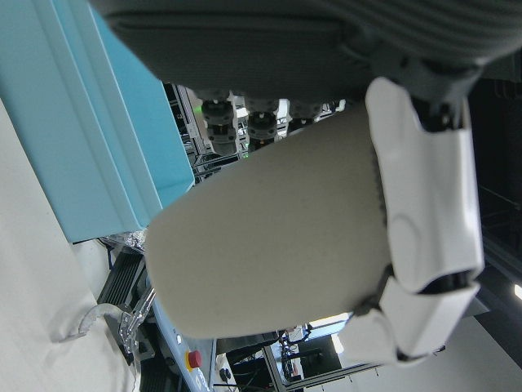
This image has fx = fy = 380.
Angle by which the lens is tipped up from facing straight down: 85°
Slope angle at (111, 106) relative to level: 90°
